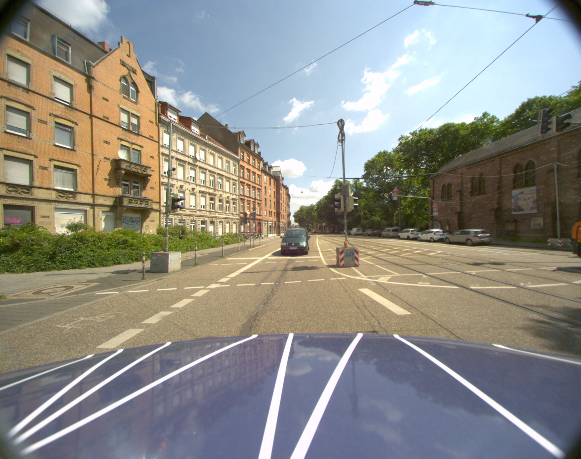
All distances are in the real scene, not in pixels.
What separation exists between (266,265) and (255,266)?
535 mm

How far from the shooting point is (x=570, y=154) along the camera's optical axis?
17.5 meters

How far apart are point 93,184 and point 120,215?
314cm

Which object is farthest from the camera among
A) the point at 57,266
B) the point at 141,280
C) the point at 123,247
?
the point at 123,247

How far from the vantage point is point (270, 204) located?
165 feet

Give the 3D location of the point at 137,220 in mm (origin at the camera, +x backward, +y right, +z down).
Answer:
(-21170, -15985, -1143)

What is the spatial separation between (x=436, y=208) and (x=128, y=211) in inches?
1389

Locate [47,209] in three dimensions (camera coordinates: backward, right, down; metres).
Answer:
(-15.24, -18.20, -1.68)

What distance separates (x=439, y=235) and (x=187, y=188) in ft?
102

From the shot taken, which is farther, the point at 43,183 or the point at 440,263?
the point at 43,183

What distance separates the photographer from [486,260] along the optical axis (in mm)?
10013

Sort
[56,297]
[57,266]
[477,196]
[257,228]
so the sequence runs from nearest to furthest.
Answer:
[56,297] < [57,266] < [477,196] < [257,228]

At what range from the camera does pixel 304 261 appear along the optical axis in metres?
10.5

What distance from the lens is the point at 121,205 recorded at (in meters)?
18.8

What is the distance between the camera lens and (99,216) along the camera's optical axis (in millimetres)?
18033

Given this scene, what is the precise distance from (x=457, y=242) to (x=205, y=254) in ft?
79.0

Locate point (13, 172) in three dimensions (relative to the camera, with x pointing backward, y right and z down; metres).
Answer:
(-13.87, -18.94, -4.05)

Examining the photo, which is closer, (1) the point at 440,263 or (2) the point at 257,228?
(1) the point at 440,263

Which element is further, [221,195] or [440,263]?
[221,195]

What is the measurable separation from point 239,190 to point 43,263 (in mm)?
30670

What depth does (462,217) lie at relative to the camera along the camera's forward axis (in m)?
27.3

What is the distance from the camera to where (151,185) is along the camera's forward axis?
22.3 meters

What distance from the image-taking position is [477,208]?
83.8 feet
